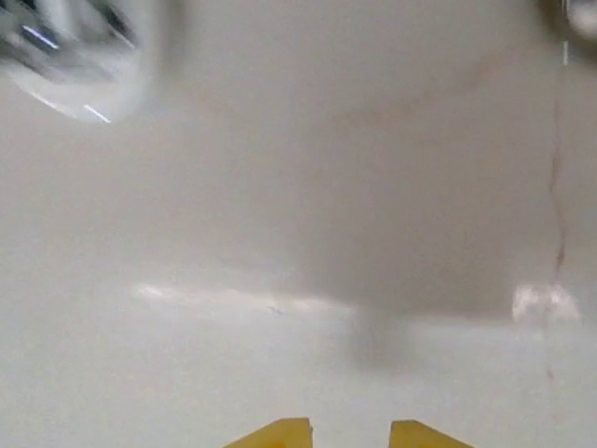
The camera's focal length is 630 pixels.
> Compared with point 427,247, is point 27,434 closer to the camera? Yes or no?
No
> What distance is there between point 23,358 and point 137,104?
About 6.4 cm apart.
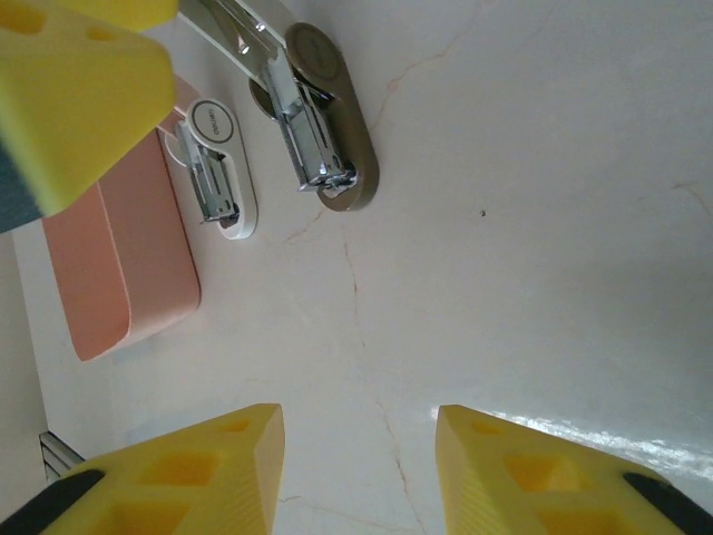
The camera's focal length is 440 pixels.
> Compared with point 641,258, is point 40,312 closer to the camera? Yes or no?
No
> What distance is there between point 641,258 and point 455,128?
About 6.4 cm apart.
